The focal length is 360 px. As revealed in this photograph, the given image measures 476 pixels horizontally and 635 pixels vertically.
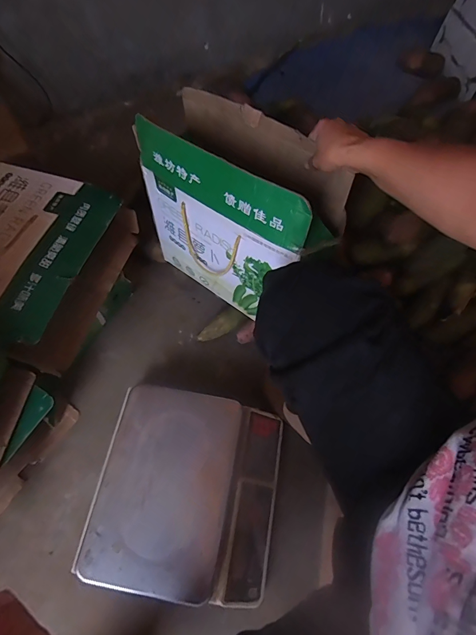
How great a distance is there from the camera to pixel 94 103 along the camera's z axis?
3.955 feet

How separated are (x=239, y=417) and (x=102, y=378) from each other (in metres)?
0.332

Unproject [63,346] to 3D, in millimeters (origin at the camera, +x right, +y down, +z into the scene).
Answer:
(-337, 56, 694)

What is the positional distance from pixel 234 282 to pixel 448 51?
1.236 m

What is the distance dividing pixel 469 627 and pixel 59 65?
1455 millimetres

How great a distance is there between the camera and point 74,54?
108.2 cm

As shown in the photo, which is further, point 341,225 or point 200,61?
point 200,61

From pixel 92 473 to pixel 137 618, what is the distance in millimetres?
266

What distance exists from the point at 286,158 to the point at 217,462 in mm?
558

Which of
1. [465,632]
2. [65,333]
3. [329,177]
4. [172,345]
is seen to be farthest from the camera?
[172,345]

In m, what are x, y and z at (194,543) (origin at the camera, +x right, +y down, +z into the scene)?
(-0.075, 0.387, 0.615)

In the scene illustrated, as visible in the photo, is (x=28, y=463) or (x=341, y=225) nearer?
(x=341, y=225)

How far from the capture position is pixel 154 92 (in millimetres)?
1252

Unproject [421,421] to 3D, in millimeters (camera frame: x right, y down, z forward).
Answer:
(211, 119, 414)

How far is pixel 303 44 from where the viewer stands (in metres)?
1.334

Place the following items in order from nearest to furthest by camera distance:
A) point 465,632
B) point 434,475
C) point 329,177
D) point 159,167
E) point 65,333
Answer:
point 465,632
point 434,475
point 329,177
point 159,167
point 65,333

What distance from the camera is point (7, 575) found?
2.181ft

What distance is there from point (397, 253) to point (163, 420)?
0.627 m

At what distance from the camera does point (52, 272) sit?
2.024ft

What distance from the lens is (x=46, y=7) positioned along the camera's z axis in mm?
973

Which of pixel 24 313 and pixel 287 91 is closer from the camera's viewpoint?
pixel 24 313

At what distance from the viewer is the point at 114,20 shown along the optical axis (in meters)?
1.037

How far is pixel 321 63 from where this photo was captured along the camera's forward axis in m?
1.431
